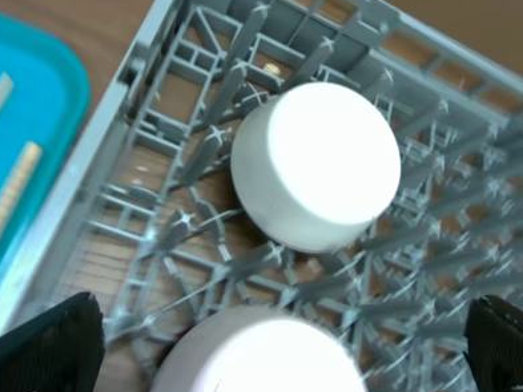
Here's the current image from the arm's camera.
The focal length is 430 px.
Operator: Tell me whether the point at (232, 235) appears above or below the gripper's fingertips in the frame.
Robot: above
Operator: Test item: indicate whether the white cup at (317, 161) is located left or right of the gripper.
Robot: right
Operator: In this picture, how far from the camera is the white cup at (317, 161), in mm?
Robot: 261 mm
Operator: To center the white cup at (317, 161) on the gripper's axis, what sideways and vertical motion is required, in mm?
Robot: 19 mm to the right / 39 mm down
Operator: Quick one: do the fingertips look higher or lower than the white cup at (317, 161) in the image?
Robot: lower
